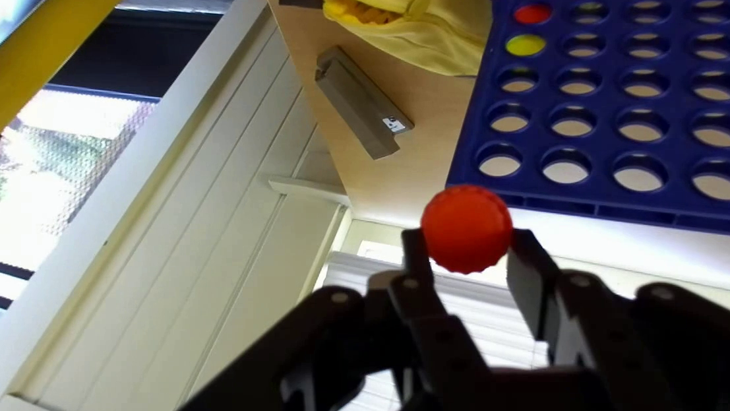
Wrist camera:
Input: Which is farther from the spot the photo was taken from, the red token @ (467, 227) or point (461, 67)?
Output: It's point (461, 67).
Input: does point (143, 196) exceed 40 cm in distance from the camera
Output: yep
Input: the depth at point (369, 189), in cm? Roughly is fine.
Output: I'd estimate 78 cm.
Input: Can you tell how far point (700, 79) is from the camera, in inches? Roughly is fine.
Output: I'd say 11 in.
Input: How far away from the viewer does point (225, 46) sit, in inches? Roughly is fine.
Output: 43 in or so.
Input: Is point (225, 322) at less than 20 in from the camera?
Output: nope
